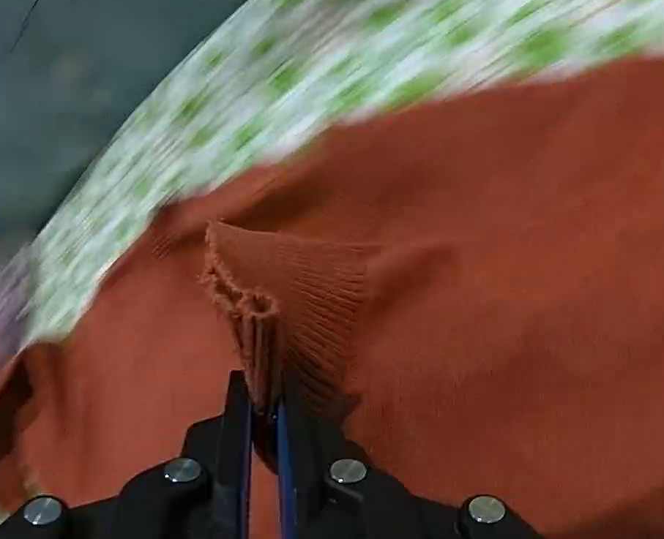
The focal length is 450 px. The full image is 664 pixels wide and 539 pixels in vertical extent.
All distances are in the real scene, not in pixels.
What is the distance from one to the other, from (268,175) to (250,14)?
12.7cm

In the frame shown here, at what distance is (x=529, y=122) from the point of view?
0.647 feet

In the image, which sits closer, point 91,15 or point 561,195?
point 561,195

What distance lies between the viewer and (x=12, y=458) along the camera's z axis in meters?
0.400

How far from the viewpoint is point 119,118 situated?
379 millimetres

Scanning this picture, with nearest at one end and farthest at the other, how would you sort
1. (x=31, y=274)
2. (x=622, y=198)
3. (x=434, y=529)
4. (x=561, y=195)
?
(x=434, y=529)
(x=622, y=198)
(x=561, y=195)
(x=31, y=274)

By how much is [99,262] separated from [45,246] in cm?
15.2

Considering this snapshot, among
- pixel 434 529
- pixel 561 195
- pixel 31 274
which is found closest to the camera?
pixel 434 529

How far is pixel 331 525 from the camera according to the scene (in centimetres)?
7.0

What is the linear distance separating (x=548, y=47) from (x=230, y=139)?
8.89 inches

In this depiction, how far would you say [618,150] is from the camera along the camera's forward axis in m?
0.162

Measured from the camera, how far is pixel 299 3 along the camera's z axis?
0.268 meters

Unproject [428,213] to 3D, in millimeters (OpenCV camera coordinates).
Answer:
(50, -28, 225)

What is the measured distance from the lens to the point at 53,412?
14.15 inches

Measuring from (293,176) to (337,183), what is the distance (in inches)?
1.11

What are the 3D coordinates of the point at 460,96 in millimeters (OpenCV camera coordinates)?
(72, -92, 225)

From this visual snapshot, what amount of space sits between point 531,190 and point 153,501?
0.190 meters

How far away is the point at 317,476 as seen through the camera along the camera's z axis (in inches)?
3.07

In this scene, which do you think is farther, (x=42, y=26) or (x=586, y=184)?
(x=42, y=26)

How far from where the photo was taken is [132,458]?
11.61 inches

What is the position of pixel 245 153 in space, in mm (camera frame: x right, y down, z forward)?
(-59, -82, 306)

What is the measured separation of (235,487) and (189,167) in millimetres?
299

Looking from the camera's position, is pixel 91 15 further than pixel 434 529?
Yes
